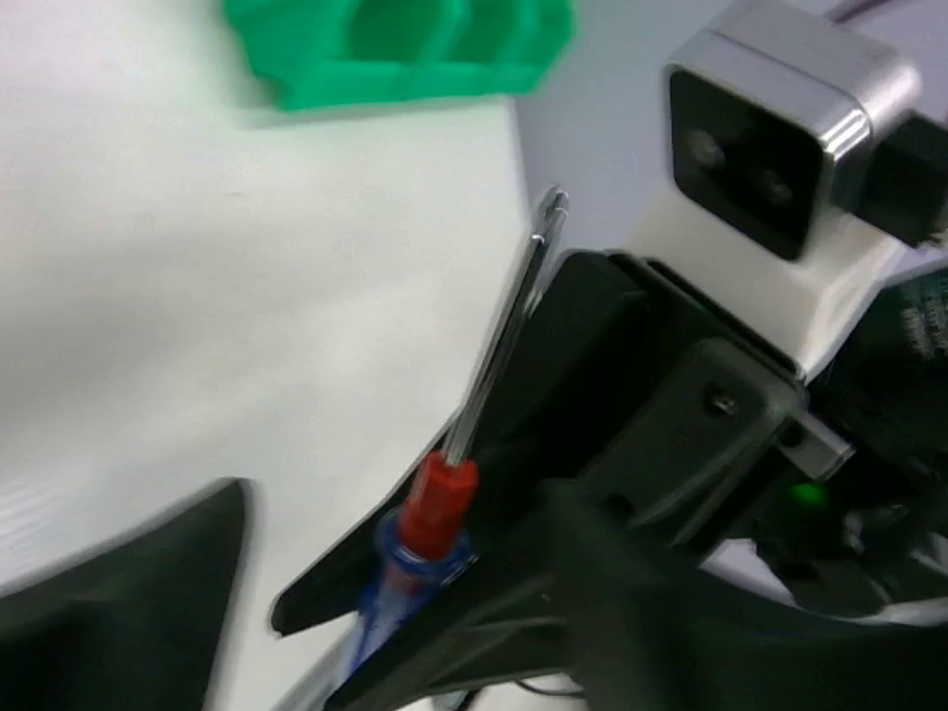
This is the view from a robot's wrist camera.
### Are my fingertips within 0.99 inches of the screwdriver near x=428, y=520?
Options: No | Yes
Yes

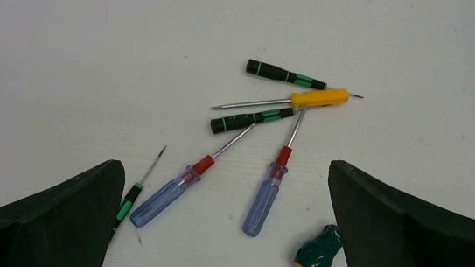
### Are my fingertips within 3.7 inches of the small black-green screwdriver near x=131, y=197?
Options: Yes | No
No

